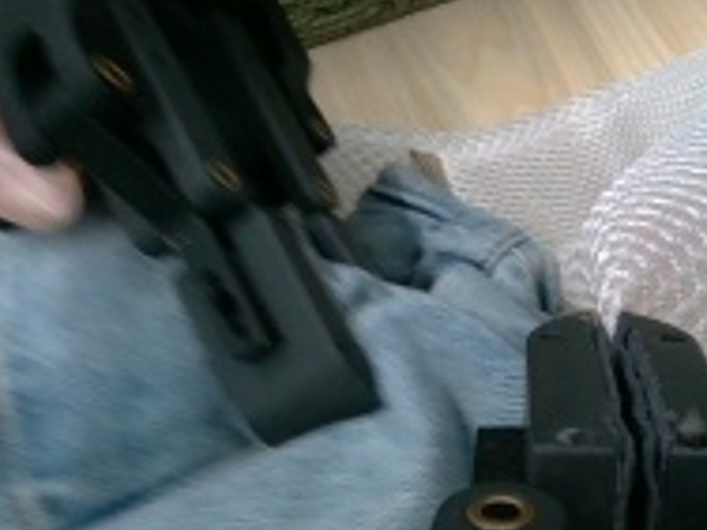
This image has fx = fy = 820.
The spot at pixel (543, 54) or the spot at pixel (562, 441), which one's closer?
a: the spot at pixel (543, 54)
b: the spot at pixel (562, 441)
b
Could you estimate how far the spot at pixel (80, 144) is from the camera?
a: 15 cm
b: 8 cm
a
Quick sanity check: the spot at pixel (178, 396) more than 9 cm out from the camera?
a: Yes
b: No
a
Is the spot at pixel (671, 24) less than 59 cm out from the lens?
a: No
b: Yes
b
Report the depth value at the spot at pixel (475, 24).
a: 66 cm
b: 34 cm
b
Estimate how far from the lens the spot at pixel (340, 9) is.
a: 16 cm
b: 33 cm
b
